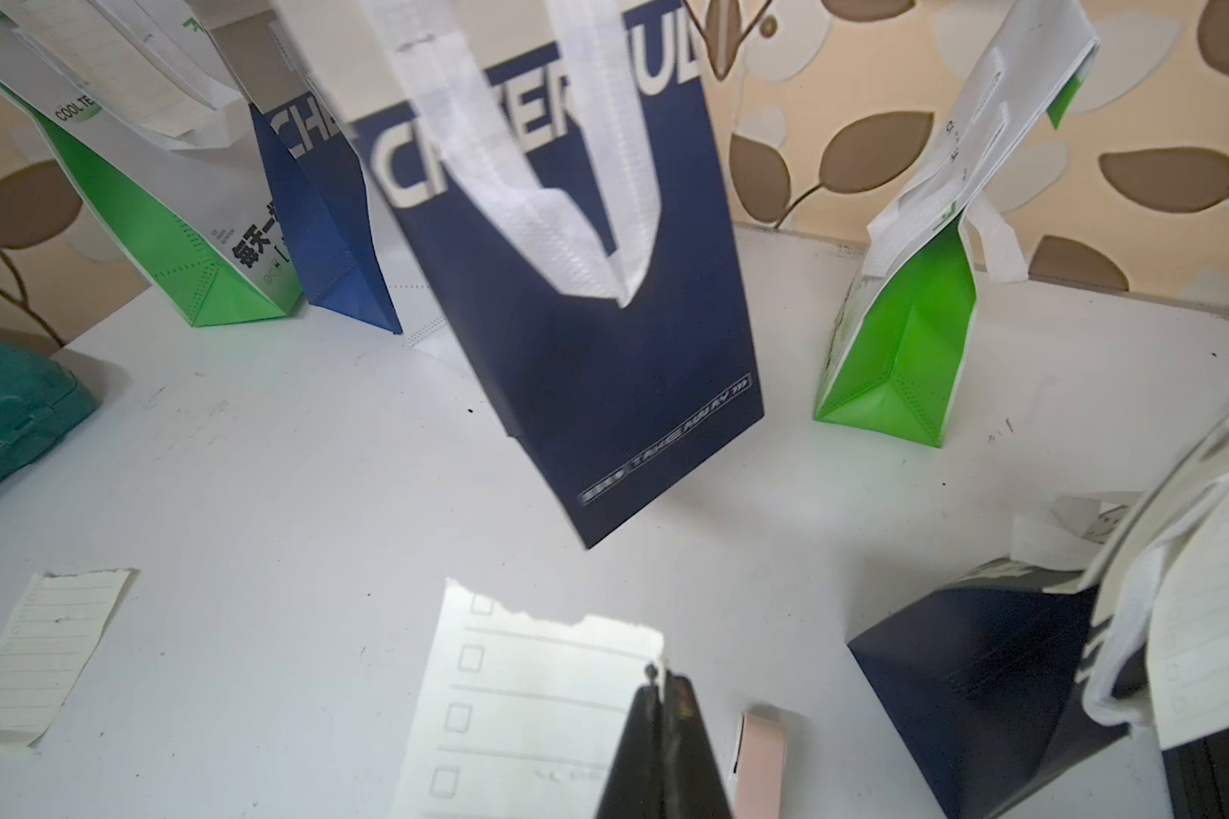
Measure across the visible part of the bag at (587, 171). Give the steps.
Actual size ≈ 13.6 cm
Opposite edges: (418, 266), (707, 106)
Size in pixels = √((707 − 418)² + (266 − 106)²) = 330 px
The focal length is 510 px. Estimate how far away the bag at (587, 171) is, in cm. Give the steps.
Depth = focal length × actual size / size in pixels = 510 × 13.6 / 330 = 21.0 cm
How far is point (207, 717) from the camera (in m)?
0.316
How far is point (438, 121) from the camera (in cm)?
17.0
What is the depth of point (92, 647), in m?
0.344
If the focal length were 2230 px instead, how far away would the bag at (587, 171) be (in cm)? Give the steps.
Depth = focal length × actual size / size in pixels = 2230 × 13.6 / 330 = 91.9 cm
